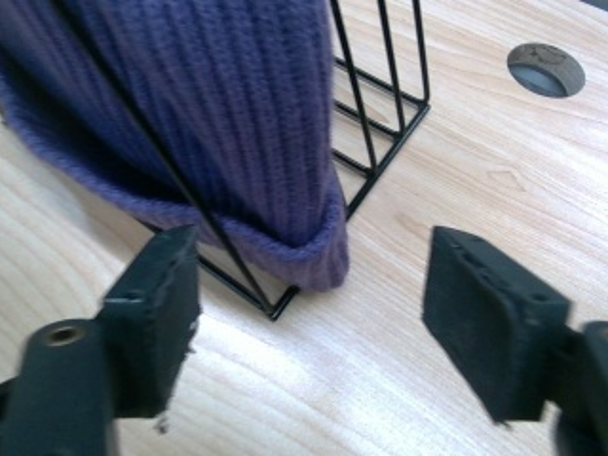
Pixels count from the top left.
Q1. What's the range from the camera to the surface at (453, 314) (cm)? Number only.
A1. 9.0

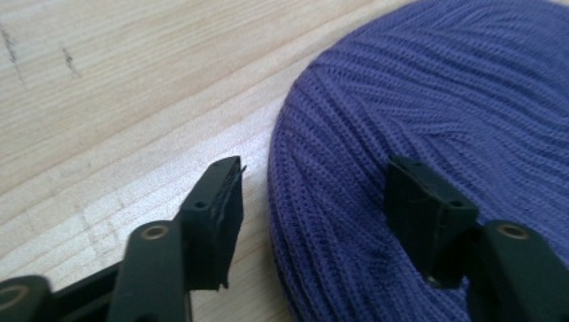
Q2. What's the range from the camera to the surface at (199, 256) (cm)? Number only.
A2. 7.1

